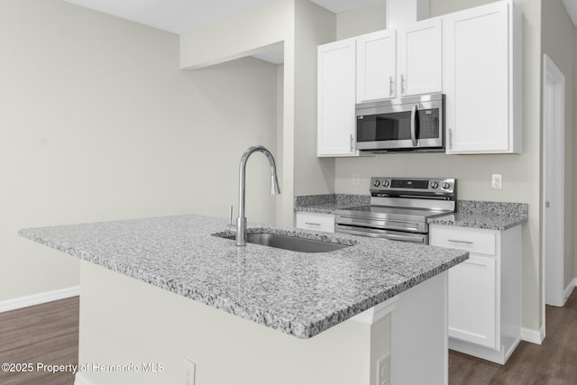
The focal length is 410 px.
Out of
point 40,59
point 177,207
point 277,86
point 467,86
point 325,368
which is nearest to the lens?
point 325,368

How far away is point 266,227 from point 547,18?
264cm

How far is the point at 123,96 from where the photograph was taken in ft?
13.5

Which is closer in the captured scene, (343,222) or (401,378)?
(401,378)

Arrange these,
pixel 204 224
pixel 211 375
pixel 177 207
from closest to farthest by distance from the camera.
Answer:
pixel 211 375 < pixel 204 224 < pixel 177 207

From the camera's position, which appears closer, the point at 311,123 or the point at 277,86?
the point at 311,123

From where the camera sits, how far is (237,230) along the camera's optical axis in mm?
1624

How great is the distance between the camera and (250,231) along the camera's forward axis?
6.67ft

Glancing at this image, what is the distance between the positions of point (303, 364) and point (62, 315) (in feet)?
9.54

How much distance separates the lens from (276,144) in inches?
221

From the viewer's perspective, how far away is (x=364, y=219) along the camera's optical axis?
3.06 metres

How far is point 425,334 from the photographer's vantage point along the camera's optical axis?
4.53 feet

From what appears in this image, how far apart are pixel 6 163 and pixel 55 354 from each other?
173 cm

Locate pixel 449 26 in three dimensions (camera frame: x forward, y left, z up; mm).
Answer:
(2855, -1134, 1169)

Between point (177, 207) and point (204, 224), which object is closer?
point (204, 224)

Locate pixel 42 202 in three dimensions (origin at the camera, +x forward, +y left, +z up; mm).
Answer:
(3600, 2182, -88)

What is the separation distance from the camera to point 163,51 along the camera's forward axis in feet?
14.6

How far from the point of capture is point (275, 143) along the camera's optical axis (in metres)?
5.62

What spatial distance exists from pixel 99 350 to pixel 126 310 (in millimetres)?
354

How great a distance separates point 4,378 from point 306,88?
9.90 ft

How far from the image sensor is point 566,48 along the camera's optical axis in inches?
146

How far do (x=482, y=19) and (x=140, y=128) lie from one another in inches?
129

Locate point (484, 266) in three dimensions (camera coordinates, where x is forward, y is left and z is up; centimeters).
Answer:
(254, -123, -46)
